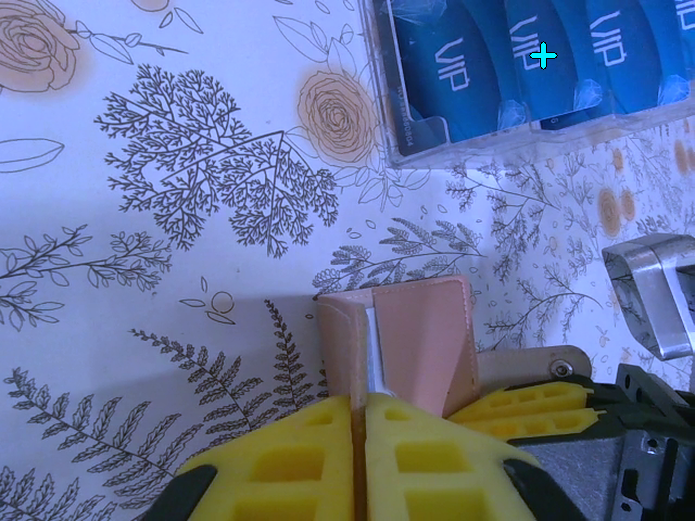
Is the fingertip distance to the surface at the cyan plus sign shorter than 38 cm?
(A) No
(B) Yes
(B) Yes
